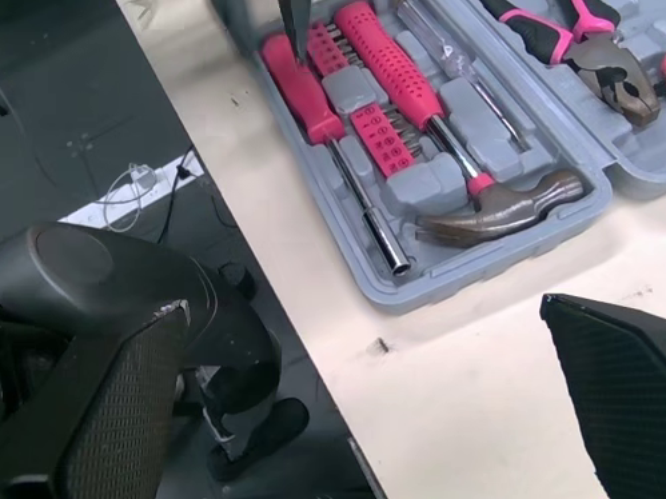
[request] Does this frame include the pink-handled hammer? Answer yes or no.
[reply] yes
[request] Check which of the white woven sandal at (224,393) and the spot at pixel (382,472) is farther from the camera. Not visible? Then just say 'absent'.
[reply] absent
